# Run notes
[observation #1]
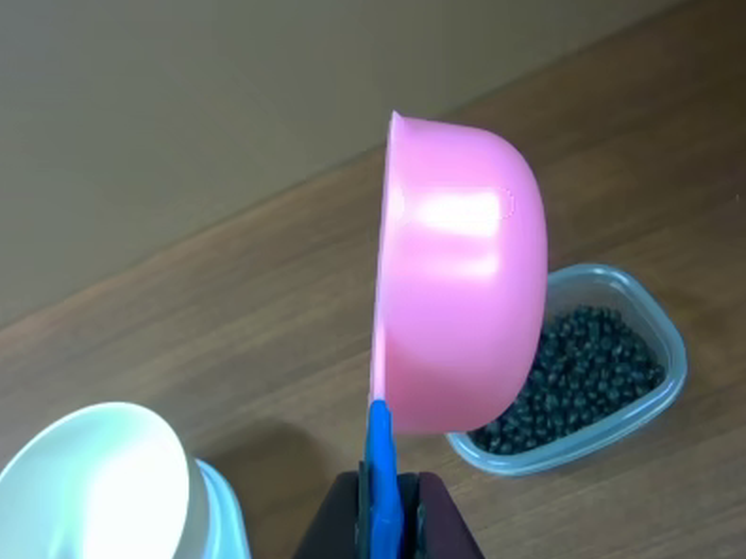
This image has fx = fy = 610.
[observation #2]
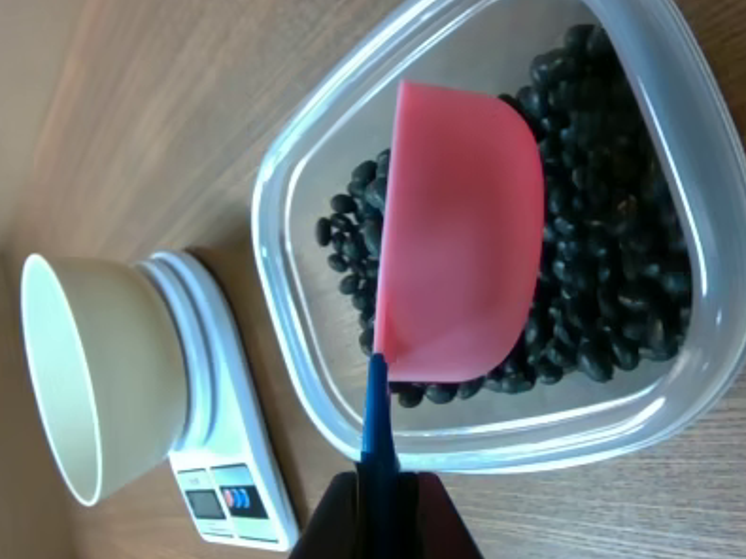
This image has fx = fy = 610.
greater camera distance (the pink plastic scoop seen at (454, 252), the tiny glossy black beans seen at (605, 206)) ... tiny glossy black beans
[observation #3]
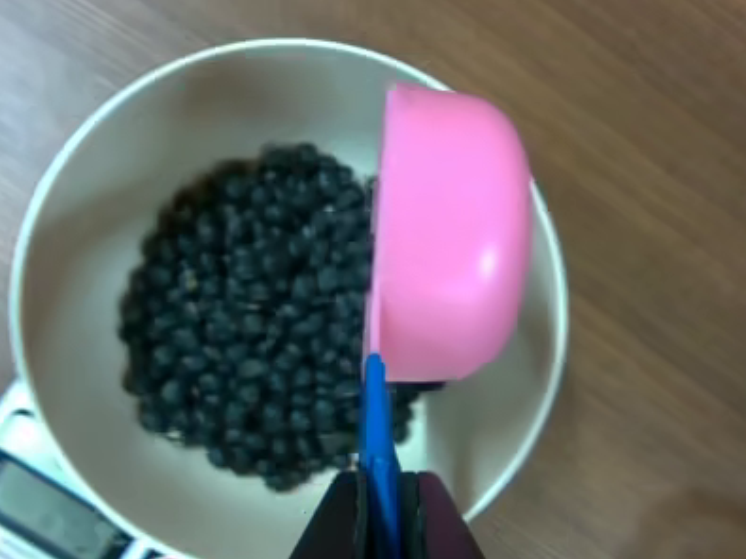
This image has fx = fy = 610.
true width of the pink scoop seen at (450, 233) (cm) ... 3.3
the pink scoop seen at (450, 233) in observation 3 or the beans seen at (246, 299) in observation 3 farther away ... beans
